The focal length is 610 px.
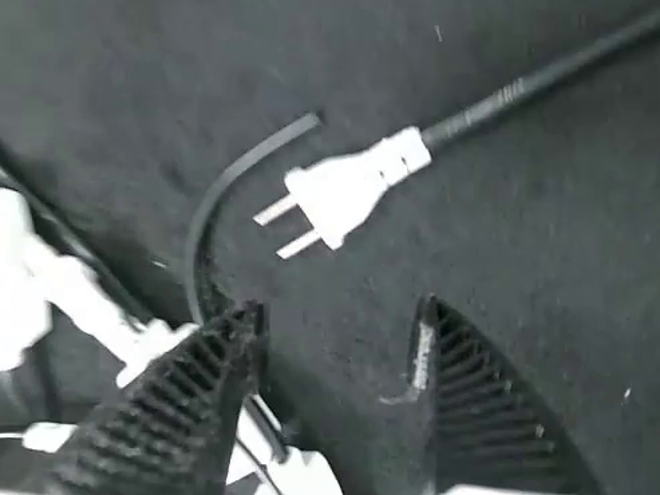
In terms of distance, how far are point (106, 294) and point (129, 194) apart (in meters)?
0.032

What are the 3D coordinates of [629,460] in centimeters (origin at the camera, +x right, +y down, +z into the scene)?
(10.0, 7.1, 20.8)

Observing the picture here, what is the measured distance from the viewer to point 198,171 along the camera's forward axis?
184mm

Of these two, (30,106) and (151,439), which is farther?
(30,106)

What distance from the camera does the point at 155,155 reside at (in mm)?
183

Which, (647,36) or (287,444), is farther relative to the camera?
(287,444)

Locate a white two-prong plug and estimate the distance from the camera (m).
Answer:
(343, 198), 0.175 m

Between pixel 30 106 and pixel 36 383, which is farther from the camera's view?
pixel 36 383

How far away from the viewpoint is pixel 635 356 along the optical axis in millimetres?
195

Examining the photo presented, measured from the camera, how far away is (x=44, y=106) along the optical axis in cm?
18.0

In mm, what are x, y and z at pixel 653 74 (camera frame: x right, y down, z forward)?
(88, -47, 168)

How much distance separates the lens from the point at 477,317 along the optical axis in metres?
0.194

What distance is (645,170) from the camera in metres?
0.176

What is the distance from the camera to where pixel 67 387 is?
0.695 feet

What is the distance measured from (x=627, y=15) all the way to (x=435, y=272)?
87mm

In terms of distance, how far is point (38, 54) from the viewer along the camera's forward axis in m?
0.175

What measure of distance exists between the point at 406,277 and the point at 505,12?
3.18 inches

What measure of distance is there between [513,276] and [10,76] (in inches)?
6.41
